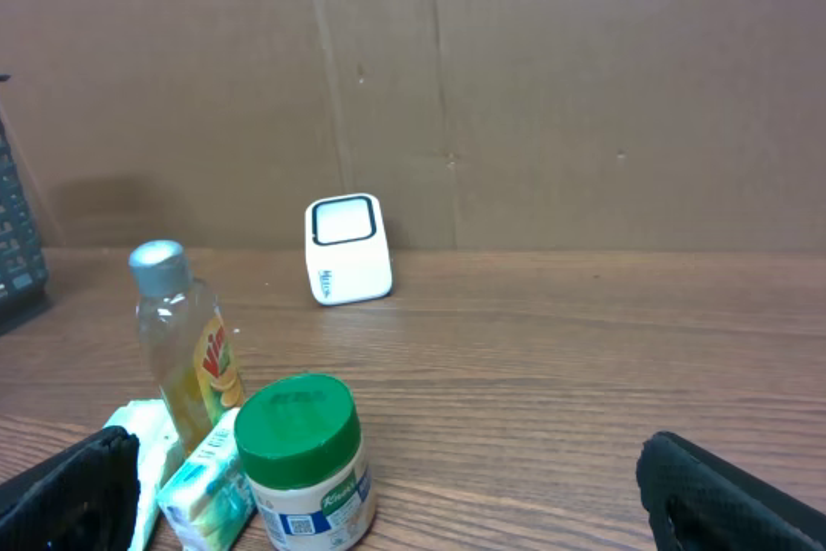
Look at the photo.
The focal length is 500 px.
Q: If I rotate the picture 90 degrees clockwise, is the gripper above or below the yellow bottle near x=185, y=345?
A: below
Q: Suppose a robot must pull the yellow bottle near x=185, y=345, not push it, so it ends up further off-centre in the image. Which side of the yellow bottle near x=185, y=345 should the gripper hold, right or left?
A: left
